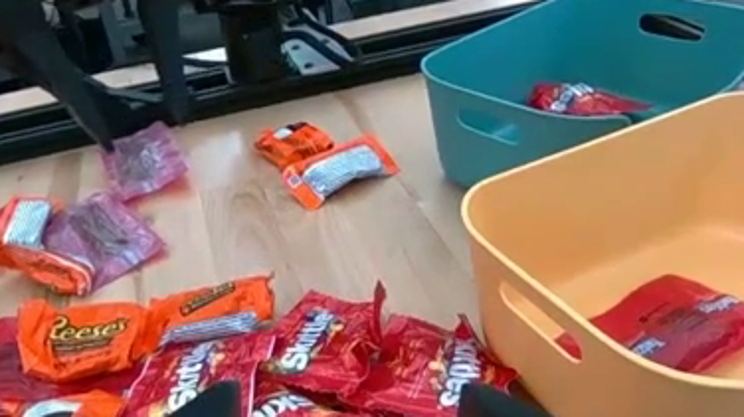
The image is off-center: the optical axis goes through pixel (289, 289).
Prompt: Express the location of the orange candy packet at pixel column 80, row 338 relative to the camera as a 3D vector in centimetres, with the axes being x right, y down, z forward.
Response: (-11.5, 2.6, 34.7)

